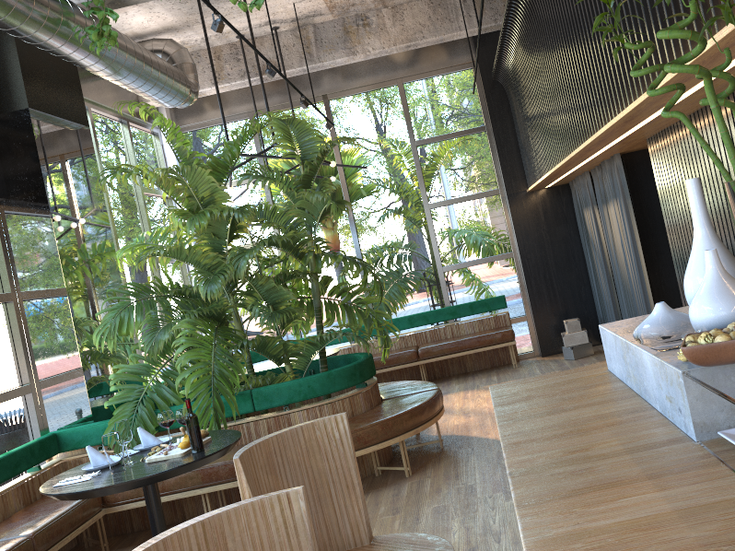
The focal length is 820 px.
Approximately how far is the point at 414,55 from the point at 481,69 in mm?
865

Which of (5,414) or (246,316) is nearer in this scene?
(5,414)

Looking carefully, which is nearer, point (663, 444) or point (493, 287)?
point (663, 444)

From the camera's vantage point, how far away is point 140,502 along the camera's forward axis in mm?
5755

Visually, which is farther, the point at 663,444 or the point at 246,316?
the point at 246,316

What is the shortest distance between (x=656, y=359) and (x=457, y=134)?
8.51m

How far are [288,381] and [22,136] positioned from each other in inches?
108

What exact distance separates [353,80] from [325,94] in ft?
1.28

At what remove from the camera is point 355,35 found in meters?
9.44

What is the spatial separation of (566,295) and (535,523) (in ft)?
28.7

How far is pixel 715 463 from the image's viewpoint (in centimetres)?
152

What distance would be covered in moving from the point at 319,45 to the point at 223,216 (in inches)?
151

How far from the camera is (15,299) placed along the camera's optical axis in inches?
252

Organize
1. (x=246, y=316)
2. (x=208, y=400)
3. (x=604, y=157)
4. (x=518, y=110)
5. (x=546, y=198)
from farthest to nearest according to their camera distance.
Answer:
1. (x=246, y=316)
2. (x=546, y=198)
3. (x=518, y=110)
4. (x=604, y=157)
5. (x=208, y=400)

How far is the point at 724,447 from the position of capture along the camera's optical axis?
1473 millimetres

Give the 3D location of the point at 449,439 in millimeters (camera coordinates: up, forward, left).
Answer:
(-1360, 6856, -686)

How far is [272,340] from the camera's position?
6.59m

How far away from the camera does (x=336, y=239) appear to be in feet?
34.2

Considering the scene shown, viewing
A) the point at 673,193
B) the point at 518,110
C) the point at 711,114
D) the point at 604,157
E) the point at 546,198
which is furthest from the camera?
the point at 546,198

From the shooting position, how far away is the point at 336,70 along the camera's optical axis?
33.7 feet

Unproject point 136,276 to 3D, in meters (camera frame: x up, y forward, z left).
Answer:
(-0.01, 8.90, 2.44)

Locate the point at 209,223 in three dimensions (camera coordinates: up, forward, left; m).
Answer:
(0.42, 6.62, 1.25)

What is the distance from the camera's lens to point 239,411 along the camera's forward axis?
242 inches
